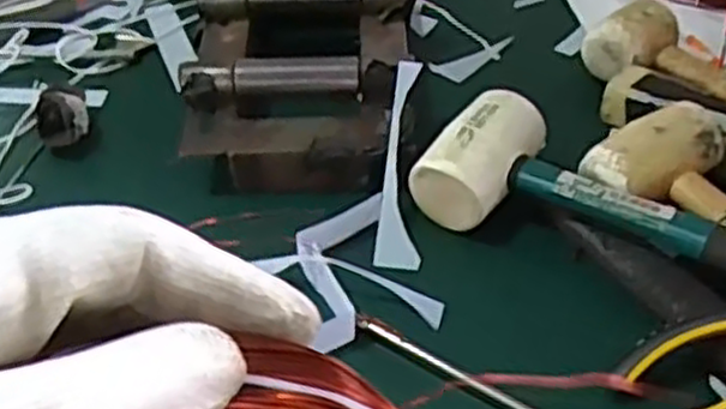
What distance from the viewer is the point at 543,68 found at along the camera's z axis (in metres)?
0.604

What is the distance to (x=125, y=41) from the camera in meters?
0.627

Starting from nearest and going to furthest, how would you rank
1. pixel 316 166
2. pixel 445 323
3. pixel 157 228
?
pixel 157 228, pixel 445 323, pixel 316 166

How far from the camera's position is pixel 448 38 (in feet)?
2.079

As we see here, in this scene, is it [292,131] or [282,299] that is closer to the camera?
[282,299]

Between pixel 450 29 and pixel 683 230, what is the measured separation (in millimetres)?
264

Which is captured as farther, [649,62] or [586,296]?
[649,62]

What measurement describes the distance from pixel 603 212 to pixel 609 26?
0.518ft

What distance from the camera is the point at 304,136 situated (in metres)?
0.511

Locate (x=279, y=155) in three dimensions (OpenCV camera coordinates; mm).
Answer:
(-48, -28, 503)

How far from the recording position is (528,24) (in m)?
0.644

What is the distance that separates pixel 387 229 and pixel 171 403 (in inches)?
12.62

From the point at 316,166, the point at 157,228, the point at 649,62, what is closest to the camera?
the point at 157,228

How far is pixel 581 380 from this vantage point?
0.409 meters

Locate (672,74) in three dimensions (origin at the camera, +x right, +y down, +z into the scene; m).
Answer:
(0.190, -0.080, 0.557)

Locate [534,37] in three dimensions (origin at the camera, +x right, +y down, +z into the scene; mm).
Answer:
(120, -116, 629)

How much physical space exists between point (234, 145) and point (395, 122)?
9.2cm

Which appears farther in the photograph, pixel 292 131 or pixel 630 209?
pixel 292 131

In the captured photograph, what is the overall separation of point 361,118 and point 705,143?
0.618ft

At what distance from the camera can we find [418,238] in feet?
1.594

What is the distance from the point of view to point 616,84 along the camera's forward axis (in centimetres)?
54.6

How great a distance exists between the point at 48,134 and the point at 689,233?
1.232 ft

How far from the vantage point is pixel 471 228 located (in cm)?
48.3
